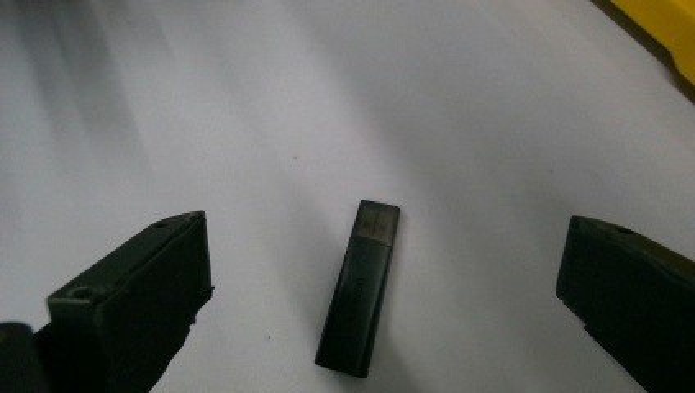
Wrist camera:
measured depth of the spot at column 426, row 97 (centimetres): 16.0
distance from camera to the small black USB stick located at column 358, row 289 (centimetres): 12.5
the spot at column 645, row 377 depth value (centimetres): 6.8
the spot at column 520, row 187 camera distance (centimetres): 14.0
